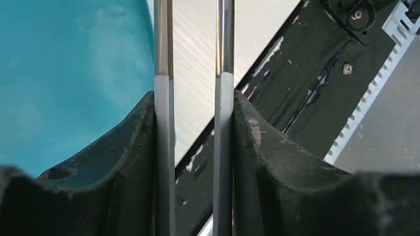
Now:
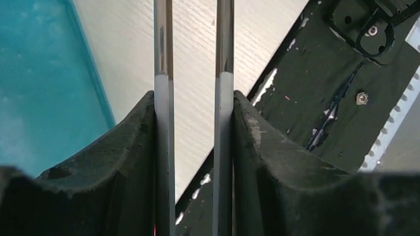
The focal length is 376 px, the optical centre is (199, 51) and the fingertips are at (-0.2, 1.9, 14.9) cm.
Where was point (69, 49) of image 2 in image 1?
[131, 0]
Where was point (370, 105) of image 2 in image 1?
[353, 76]
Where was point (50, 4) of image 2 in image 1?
out of view
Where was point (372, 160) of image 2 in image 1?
[354, 123]
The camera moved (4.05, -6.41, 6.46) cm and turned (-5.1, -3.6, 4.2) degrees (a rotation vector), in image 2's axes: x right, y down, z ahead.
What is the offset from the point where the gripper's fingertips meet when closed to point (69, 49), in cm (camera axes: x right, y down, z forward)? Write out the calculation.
Match in image 1: (131, 0)
Lens distortion: small
With the camera's turn undone = (131, 0) rotated by (5.1, 3.6, -4.2) degrees = (149, -30)
Disparity in x = 149 − 69 = 80 px
Pixels from centre = 149 − 199 = -50 px
Depth = (focal length × move right − pixels from centre × move ahead) ÷ disparity = (376 × 4.05 − (-50) × 6.46) ÷ 80 = (1522.8 − (-323)) ÷ 80 = 1845.8 ÷ 80 = 23.1 cm
Right of the camera = (x − centre x) × depth ÷ focal length = (69 − 199) × 23.1 ÷ 376 = -8.0 cm
Down from the camera = (y − centre y) × depth ÷ focal length = (49 − 51) × 23.1 ÷ 376 = -0.1 cm
Offset = (right, down, depth) − fingertips = (-8.0, -0.1, 23.1) − (-0.2, 1.9, 14.9) = (-7.8, -2.0, 8.2) cm
Between the fingers? no
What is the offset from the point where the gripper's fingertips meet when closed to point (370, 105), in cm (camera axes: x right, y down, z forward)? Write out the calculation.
Match in image 1: (353, 76)
Lens distortion: small
With the camera's turn undone = (353, 76) rotated by (5.1, 3.6, -4.2) degrees = (381, 30)
Disparity in y = 30 − 105 = -75 px
Pixels from centre = 30 − 51 = -21 px
Depth = (focal length × move down − pixels from centre × move ahead) ÷ disparity = (376 × (-6.41) − (-21) × 6.46) ÷ (-75) = (-2410.16 − (-135.66)) ÷ (-75) = -2274.5 ÷ (-75) = 30.3 cm
Right of the camera = (x − centre x) × depth ÷ focal length = (370 − 199) × 30.3 ÷ 376 = 13.8 cm
Down from the camera = (y − centre y) × depth ÷ focal length = (105 − 51) × 30.3 ÷ 376 = 4.4 cm
Offset = (right, down, depth) − fingertips = (13.8, 4.4, 30.3) − (-0.2, 1.9, 14.9) = (14.0, 2.5, 15.4) cm
Between the fingers? no
